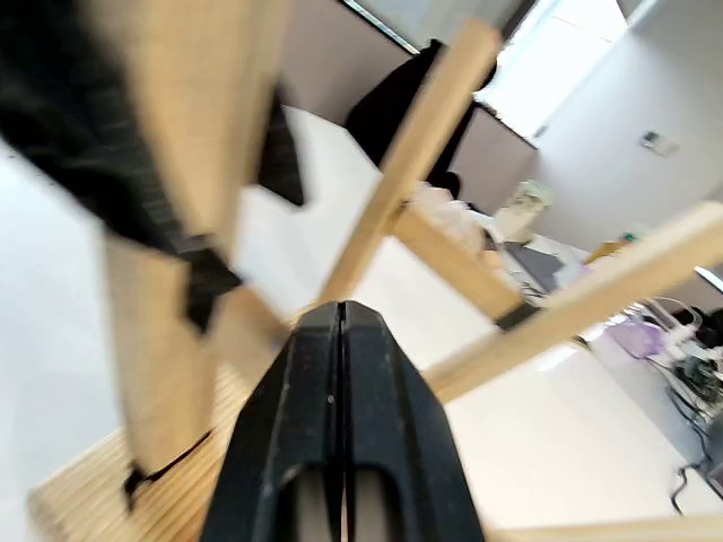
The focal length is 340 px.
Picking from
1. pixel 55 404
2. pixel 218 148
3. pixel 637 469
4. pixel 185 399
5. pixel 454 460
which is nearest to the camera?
pixel 454 460

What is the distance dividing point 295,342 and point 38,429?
0.559 feet

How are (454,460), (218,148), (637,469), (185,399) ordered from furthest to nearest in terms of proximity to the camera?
(637,469)
(185,399)
(218,148)
(454,460)

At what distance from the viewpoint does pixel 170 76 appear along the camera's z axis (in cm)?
6.4

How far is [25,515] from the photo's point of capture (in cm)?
13.8

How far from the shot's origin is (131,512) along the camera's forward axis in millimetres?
148

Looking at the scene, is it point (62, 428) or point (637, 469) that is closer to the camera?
point (62, 428)

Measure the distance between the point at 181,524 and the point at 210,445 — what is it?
0.035 meters

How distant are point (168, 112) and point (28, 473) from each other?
0.582ft

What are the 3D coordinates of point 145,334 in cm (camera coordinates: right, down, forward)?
(-5.8, 1.2, 9.5)

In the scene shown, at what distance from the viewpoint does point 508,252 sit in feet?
2.623

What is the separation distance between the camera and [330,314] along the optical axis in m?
0.087

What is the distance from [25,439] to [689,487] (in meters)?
0.708

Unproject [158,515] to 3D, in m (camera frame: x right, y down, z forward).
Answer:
(-0.086, 0.100, 0.151)

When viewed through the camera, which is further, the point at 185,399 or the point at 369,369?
the point at 185,399

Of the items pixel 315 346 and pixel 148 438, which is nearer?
pixel 315 346

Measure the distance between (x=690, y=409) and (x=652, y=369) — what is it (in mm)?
97

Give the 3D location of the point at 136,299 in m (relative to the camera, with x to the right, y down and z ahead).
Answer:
(-0.055, 0.002, 0.086)

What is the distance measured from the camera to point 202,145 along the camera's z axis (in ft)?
0.255

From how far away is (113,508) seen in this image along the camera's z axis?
0.146 metres

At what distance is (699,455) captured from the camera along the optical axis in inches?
21.81

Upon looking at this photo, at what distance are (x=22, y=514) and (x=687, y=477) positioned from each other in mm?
717

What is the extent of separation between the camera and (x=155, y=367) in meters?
0.105
